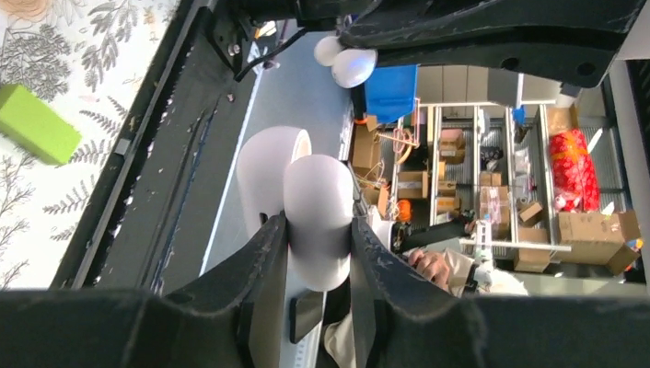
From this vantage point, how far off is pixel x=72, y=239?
I'd estimate 27.5 centimeters.
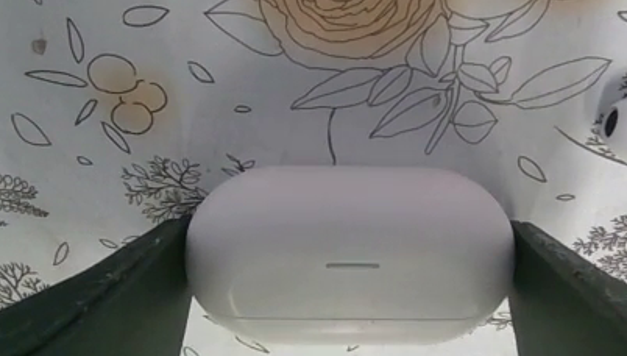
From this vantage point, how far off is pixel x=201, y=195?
I'd estimate 14.9 centimeters.
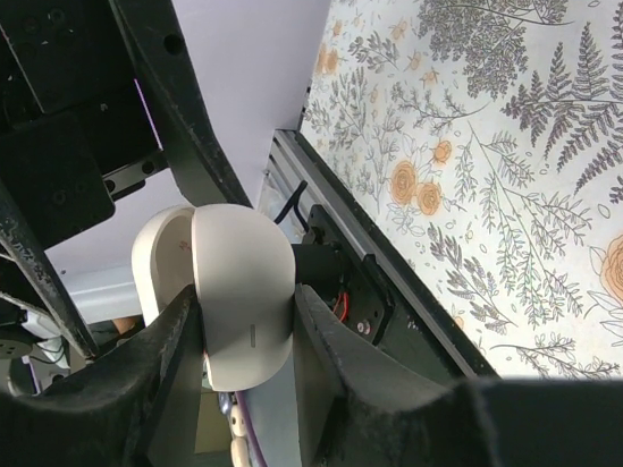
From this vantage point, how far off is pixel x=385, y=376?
I'd estimate 8.0 centimeters.
